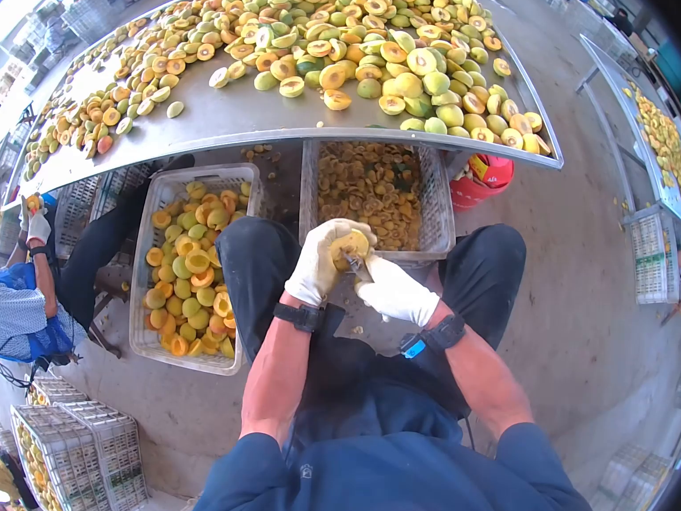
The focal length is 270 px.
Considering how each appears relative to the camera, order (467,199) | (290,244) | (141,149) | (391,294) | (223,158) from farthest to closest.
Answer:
(223,158) → (467,199) → (141,149) → (290,244) → (391,294)

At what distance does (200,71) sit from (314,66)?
36.7 centimetres

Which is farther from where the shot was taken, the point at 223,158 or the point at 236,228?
the point at 223,158

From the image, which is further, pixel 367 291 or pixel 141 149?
pixel 141 149

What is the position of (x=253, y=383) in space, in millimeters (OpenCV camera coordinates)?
(-120, 179, 337)

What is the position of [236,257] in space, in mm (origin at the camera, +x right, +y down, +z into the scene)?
(-150, 2, 374)

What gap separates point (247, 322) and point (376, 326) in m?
0.521

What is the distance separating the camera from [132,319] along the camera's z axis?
562 mm

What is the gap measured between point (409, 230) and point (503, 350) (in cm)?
55.2

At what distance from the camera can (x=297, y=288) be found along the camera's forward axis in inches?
14.70

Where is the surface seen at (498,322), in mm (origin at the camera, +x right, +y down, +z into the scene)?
(261, 106, 381)

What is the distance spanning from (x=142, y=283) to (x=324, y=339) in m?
0.559

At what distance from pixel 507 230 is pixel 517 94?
46.3 cm

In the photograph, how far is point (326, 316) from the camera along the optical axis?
0.419 m

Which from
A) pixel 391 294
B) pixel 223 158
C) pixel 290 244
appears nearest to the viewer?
pixel 391 294

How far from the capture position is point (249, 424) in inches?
11.69

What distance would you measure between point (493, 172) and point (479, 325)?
0.432 m

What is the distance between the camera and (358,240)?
411 millimetres

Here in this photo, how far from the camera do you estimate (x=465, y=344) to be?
0.320 meters

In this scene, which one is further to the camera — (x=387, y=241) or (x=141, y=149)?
(x=387, y=241)

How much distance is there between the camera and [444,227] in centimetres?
61.7

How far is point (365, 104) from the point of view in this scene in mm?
534

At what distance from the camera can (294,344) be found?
0.366 meters
